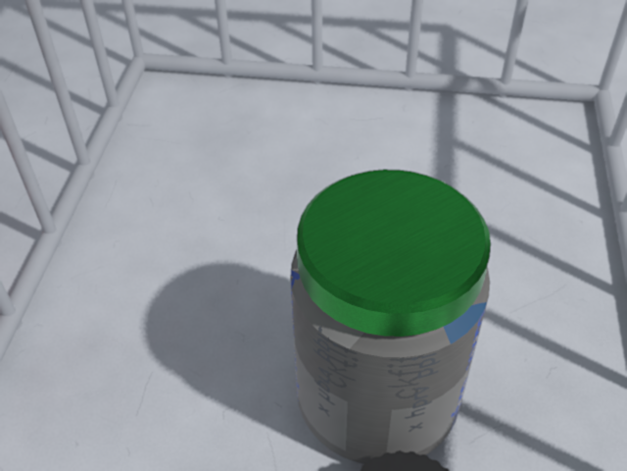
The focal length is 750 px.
1. How much distance lies between the spot at pixel column 226, row 55 and the jar seen at column 386, row 310, point to point, in millimeters?
264 mm
2. Say whether the spot at pixel column 220, row 61 sits closer to the lens than the jar seen at column 386, row 310 does. (Y/N)
N
3. Ranking the spot at pixel column 425, row 113 and the spot at pixel column 347, row 361 by distance from the camera, which comes out farther?
the spot at pixel column 425, row 113
4. As seen in the photo, which lies farther from the camera: the spot at pixel column 276, row 130 or the spot at pixel column 352, row 438?
My answer is the spot at pixel column 276, row 130.
5. How far off is the spot at pixel column 449, row 4 from whoever took this picture, in millimeters?
About 493 mm from the camera.
